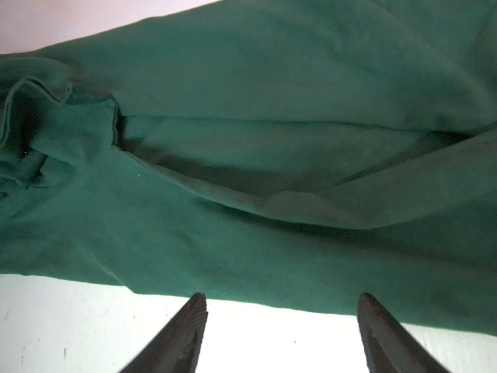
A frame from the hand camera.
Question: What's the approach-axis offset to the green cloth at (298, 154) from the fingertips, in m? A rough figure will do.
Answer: 0.10 metres

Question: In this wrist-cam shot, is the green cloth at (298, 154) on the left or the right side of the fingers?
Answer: right

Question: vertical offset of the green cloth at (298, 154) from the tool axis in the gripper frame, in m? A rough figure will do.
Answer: up by 0.03 metres

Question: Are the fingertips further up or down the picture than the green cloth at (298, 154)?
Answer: down

